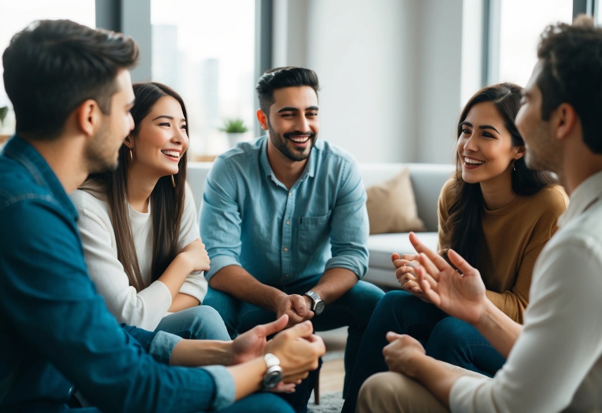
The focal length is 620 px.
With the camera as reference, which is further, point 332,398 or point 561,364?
point 332,398

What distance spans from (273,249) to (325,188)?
33 centimetres

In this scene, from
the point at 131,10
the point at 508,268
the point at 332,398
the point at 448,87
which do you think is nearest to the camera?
the point at 508,268

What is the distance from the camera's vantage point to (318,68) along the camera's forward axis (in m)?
4.84

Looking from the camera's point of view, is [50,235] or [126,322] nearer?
[50,235]

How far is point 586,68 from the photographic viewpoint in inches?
41.4

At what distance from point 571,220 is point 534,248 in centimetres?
89

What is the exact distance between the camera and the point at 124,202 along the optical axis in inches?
73.4

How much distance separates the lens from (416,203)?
4.19 metres

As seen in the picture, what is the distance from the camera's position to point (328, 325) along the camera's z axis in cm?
245

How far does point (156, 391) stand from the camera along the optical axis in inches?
41.2

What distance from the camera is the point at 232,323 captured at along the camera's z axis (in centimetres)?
238

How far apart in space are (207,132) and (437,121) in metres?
1.88

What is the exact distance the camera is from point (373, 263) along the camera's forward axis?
3646 millimetres

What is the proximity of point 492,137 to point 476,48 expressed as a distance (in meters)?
3.08

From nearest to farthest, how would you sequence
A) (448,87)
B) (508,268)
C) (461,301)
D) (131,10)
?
(461,301), (508,268), (131,10), (448,87)

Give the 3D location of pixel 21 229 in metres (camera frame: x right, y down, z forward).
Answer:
(-0.45, 0.04, 0.99)

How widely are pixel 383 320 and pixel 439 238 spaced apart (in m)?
0.46

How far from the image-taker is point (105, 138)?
46.3 inches

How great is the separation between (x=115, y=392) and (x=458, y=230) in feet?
4.67

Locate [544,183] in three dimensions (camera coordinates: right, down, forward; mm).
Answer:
(799, -74, 2027)

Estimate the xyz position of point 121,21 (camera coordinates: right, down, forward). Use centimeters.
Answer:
(-110, -113, 379)
